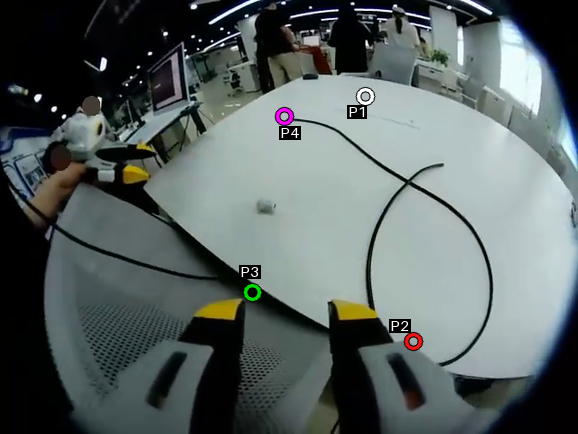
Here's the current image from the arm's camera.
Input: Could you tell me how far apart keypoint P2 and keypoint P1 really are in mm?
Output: 802 mm
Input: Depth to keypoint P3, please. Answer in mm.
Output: 257 mm
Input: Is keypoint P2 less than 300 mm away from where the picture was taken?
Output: yes
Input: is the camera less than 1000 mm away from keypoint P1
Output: yes
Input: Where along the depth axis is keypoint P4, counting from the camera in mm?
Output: 579 mm
